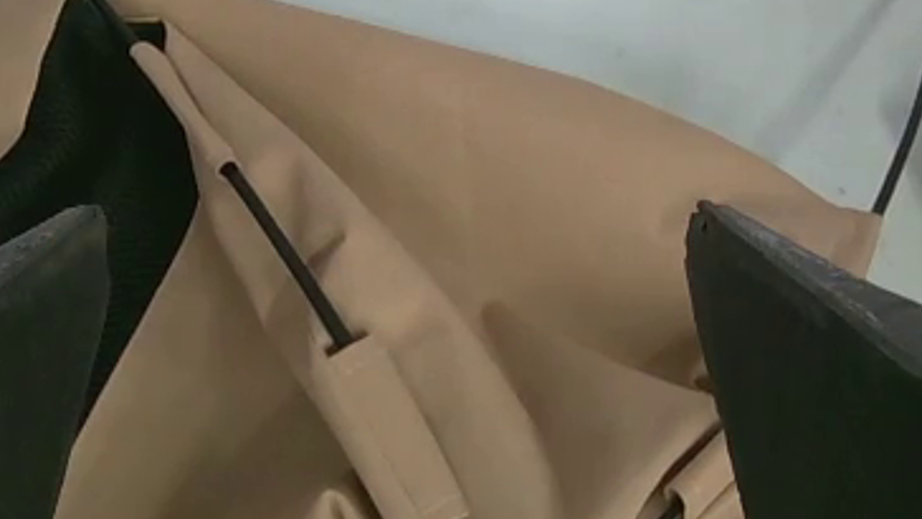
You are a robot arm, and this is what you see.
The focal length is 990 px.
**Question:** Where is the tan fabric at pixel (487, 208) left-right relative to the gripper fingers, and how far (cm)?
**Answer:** right 3.8

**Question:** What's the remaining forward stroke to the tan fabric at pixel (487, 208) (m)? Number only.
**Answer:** 0.170

